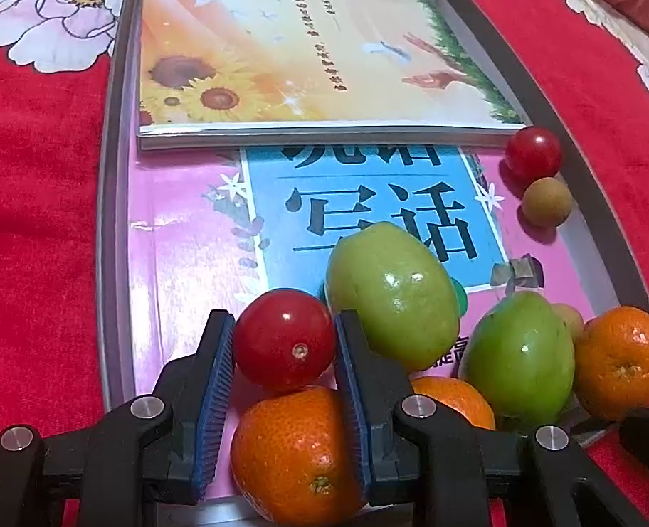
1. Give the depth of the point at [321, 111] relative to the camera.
About 18.6 centimeters.
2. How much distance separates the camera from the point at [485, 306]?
About 17.9 centimeters.
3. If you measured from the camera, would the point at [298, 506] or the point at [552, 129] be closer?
The point at [298, 506].
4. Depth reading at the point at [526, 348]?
About 13.1 centimeters.
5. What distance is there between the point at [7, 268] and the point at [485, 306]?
About 19.0 centimeters.
